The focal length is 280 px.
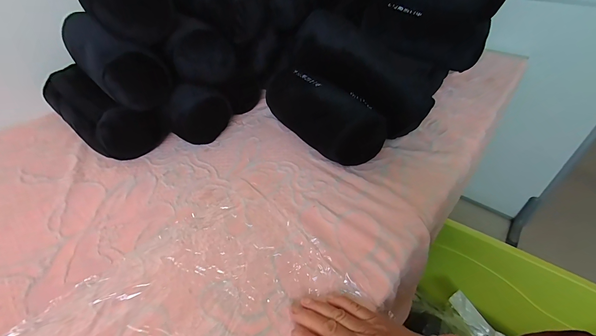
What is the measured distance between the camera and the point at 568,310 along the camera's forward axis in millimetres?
695

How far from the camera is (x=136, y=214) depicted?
17.28 inches

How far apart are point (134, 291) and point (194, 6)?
486mm

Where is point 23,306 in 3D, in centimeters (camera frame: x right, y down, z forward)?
(-32.2, 16.3, 32.9)

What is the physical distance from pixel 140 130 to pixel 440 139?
59.9 cm

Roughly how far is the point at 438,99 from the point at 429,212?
0.393 meters

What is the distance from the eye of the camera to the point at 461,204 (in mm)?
1439

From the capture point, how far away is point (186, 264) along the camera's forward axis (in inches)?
13.34

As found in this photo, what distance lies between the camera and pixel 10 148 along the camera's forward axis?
55.3 centimetres

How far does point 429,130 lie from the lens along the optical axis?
61.6cm

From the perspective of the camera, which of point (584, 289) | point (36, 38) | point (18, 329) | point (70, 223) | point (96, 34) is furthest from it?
point (36, 38)

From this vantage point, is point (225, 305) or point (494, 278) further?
point (494, 278)

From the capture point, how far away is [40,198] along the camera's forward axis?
456 mm

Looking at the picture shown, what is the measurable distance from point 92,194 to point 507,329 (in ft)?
3.591

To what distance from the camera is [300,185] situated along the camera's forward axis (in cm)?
49.3

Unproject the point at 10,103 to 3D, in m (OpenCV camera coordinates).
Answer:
(-0.778, -0.174, 0.757)

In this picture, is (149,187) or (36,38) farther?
(36,38)

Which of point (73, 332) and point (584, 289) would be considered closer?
point (73, 332)

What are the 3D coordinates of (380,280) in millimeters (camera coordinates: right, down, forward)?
(105, 143, 358)

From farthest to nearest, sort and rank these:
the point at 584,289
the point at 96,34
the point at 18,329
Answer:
the point at 584,289 → the point at 96,34 → the point at 18,329

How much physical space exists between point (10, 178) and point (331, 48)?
24.73 inches

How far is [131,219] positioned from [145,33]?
11.65 inches

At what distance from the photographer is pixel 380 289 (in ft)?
1.144
